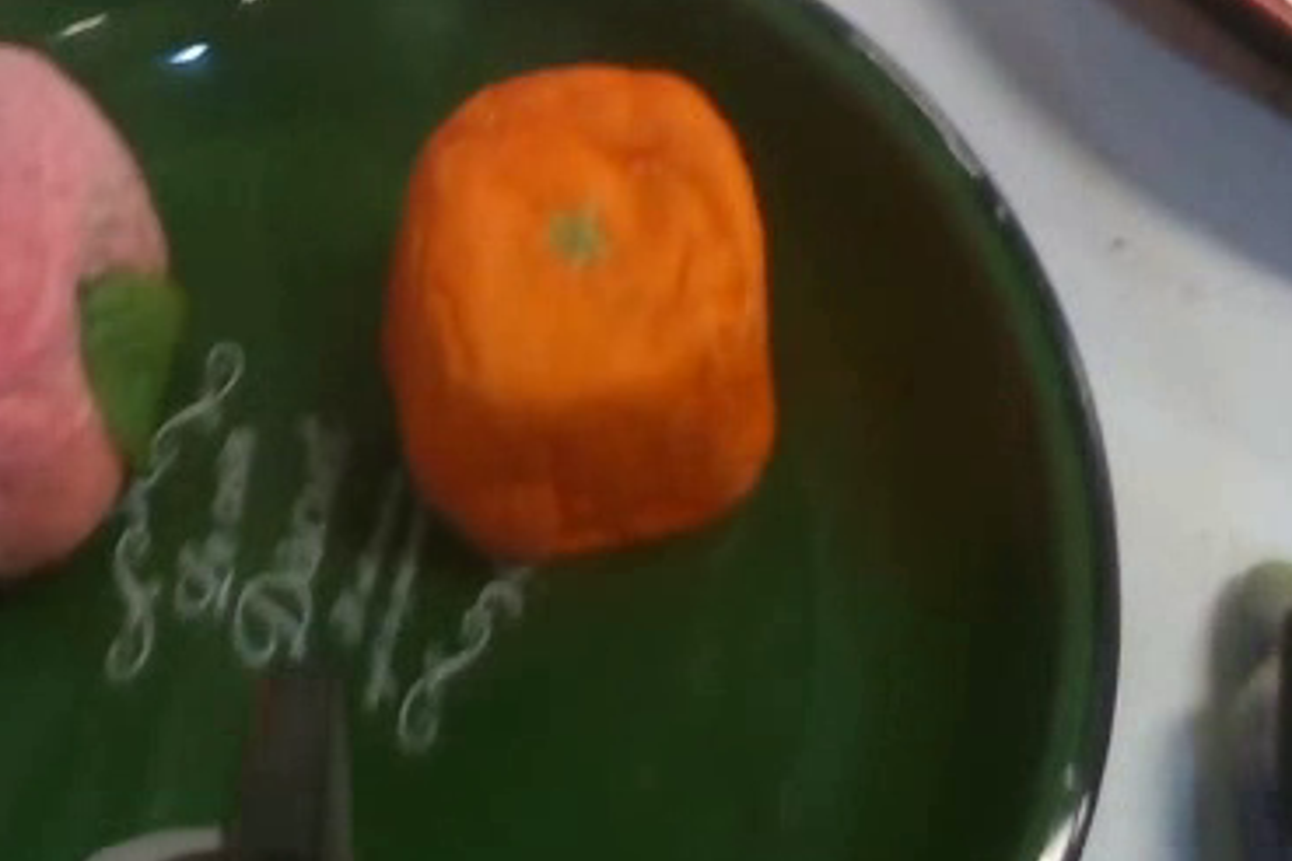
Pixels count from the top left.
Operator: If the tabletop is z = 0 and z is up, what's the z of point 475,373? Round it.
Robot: 0.04 m
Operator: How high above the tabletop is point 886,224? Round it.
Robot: 0.02 m
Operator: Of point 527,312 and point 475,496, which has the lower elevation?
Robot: point 475,496
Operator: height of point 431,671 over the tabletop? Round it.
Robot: 0.00 m
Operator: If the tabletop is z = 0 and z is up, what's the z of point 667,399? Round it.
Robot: 0.04 m
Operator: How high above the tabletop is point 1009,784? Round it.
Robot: 0.02 m
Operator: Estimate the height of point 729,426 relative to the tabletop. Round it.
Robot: 0.03 m
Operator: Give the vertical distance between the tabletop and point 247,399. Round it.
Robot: 0.00 m
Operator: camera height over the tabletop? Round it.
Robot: 0.30 m
